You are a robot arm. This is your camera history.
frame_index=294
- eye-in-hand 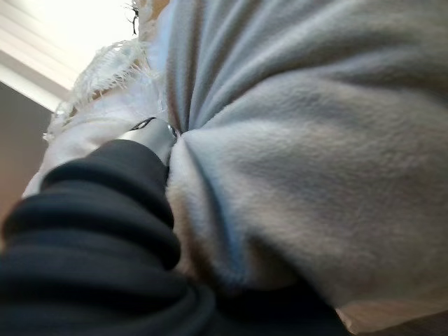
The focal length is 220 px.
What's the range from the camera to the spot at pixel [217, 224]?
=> It's 7 cm away.
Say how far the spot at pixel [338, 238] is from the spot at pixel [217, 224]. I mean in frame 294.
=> Around 3 cm, point to point.
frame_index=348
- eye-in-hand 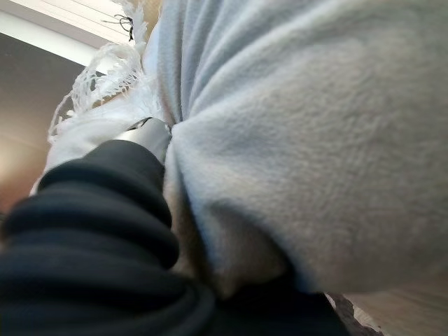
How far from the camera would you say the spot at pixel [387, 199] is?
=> It's roughly 5 cm from the lens.
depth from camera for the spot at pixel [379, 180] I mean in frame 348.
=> About 5 cm from the camera.
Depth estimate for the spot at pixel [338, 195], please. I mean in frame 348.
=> It's roughly 6 cm from the lens.
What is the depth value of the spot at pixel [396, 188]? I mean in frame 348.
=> Somewhere near 5 cm.
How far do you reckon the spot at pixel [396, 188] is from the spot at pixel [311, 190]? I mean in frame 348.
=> The distance is about 2 cm.
